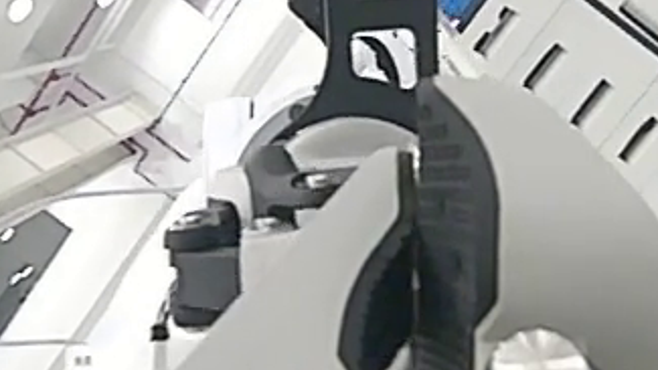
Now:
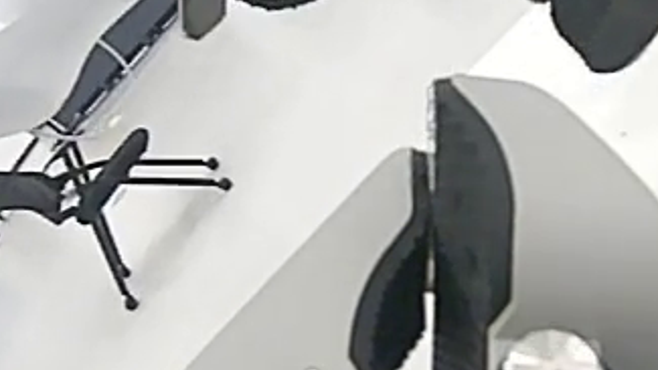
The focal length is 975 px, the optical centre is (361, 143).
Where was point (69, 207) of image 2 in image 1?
out of view
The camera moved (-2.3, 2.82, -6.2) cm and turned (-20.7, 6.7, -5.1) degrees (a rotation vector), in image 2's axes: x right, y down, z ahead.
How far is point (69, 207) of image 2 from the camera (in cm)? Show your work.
In image 1: out of view, so can't triangulate
Depth ~ 373.3 cm
